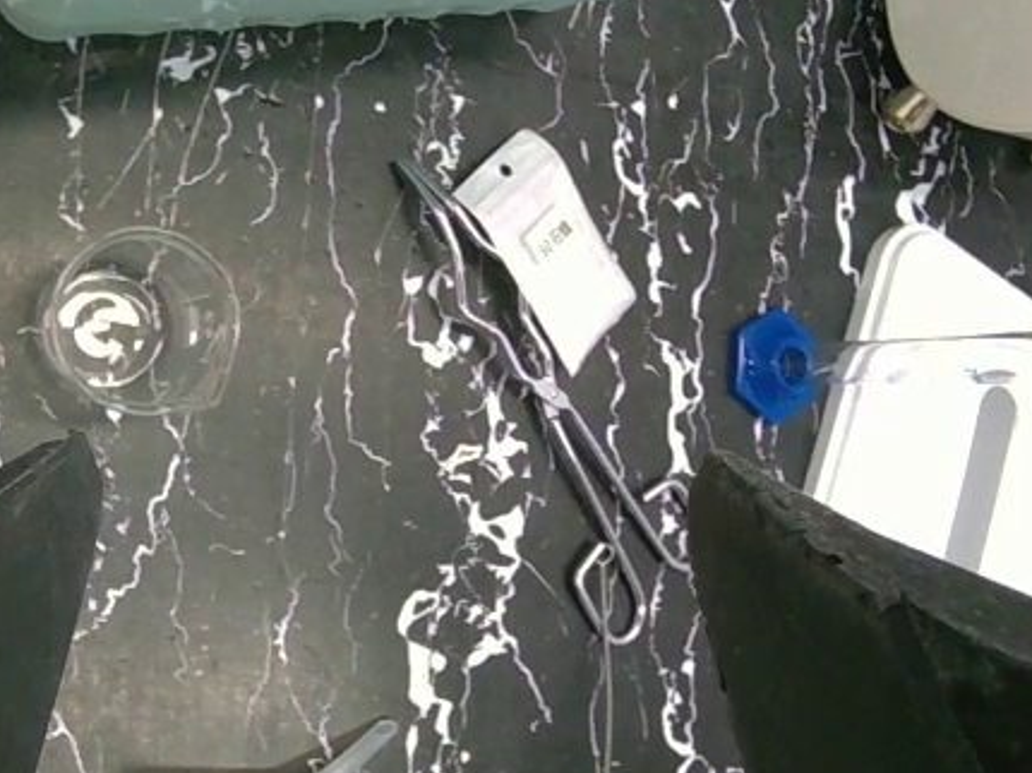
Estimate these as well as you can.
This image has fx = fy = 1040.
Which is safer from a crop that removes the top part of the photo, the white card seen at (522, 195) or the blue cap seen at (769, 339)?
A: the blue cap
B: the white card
A
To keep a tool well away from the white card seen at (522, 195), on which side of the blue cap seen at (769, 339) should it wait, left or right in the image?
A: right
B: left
A
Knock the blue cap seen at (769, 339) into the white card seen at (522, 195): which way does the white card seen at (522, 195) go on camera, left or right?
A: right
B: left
B
